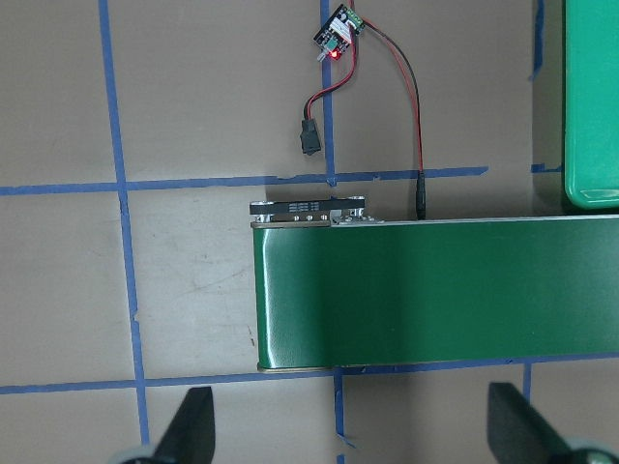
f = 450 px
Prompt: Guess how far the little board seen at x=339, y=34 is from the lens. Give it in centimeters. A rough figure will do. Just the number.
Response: 49

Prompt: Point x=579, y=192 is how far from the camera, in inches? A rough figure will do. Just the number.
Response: 20

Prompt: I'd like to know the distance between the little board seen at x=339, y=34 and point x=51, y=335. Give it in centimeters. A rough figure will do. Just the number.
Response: 48

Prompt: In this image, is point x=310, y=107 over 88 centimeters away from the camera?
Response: No.

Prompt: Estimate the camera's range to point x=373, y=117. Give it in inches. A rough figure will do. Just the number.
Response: 20

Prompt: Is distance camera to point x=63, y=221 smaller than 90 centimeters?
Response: Yes.

